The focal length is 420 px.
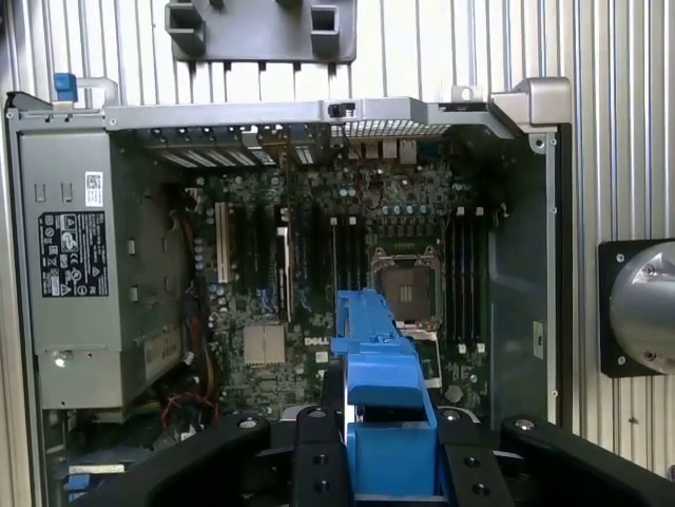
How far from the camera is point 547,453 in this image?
99 millimetres

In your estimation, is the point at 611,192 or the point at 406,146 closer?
the point at 406,146

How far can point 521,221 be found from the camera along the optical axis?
38.1 centimetres

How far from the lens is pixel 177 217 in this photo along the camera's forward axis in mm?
424

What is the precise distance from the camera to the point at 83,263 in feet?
1.023

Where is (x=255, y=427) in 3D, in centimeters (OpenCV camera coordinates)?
(-2.1, 4.3, 10.6)

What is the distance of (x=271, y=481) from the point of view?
105 millimetres

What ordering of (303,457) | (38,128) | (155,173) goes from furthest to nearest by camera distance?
(155,173) > (38,128) > (303,457)

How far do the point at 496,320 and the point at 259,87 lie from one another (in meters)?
0.366

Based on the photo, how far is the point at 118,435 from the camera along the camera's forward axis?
376 millimetres

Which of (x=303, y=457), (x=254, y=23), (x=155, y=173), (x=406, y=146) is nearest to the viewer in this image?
(x=303, y=457)

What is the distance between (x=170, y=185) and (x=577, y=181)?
447 mm

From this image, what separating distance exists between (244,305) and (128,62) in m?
0.300

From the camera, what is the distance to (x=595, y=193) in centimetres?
47.9

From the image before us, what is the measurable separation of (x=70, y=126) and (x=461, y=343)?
417 millimetres

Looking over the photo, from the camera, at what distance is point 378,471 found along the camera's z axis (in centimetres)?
10.4

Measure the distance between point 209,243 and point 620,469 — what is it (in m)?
0.423

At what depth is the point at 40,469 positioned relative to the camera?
1.058 ft

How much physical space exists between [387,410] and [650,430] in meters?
0.561

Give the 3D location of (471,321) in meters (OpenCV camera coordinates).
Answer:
(0.150, 0.069, 0.464)

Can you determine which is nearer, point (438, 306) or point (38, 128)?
point (38, 128)

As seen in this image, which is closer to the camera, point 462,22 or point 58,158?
point 58,158

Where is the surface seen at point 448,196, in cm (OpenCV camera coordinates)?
(12.3, -6.8, 45.8)
